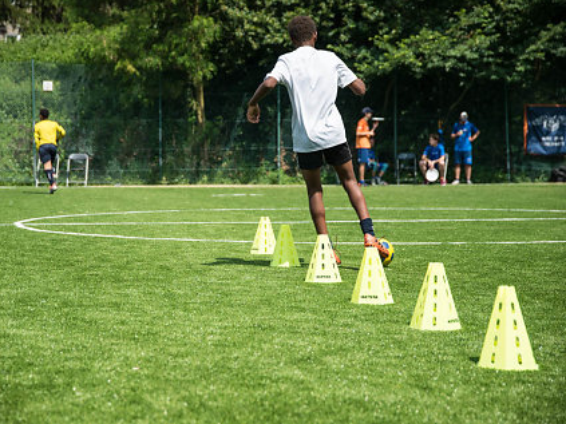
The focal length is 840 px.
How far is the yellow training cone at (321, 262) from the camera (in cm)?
635.9
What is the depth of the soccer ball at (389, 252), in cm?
693.4
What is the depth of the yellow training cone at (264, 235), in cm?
824.2
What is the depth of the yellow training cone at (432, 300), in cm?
459.8
